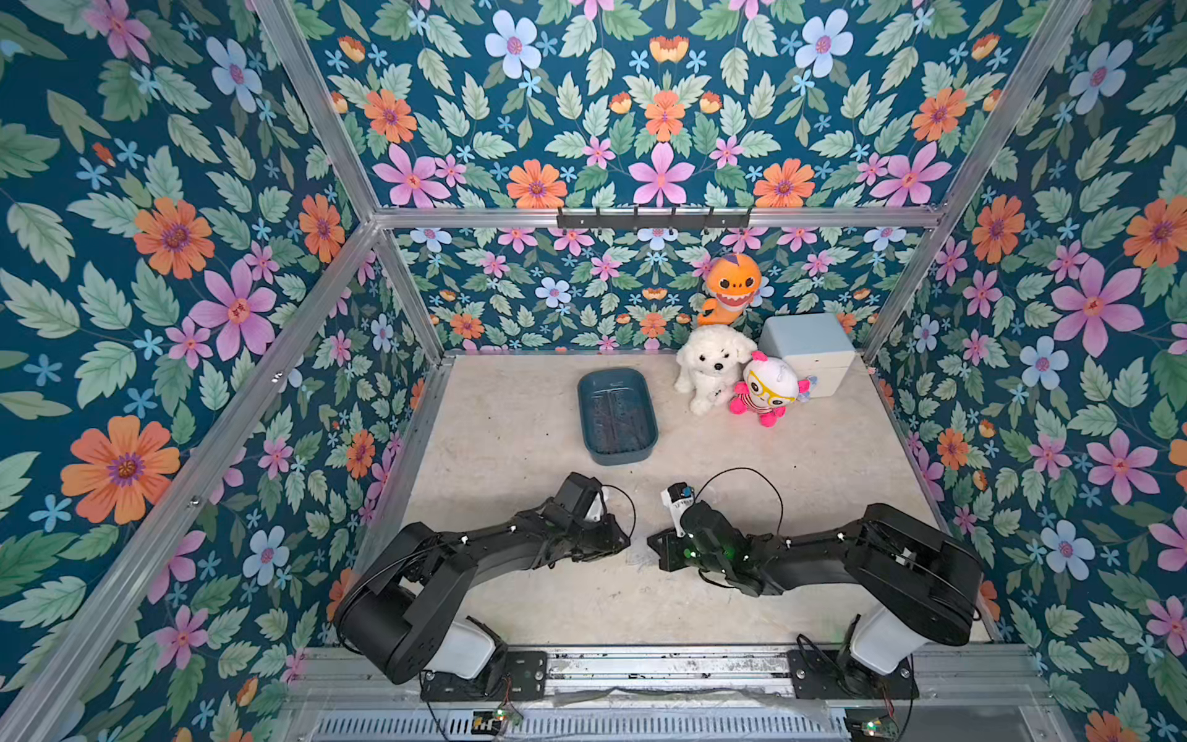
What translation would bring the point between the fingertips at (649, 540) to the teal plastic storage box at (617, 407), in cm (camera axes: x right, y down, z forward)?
-6.9, -25.2, 23.1
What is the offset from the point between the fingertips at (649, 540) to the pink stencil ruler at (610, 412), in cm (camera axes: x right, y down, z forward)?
-8.5, -24.2, 20.6
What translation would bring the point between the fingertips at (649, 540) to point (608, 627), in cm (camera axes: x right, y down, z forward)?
-7.8, 13.0, -8.1
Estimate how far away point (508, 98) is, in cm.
79.0
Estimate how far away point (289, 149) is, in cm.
74.5
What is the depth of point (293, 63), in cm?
73.4
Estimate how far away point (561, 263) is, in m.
1.060
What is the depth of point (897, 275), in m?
1.080
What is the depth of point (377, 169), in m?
0.889
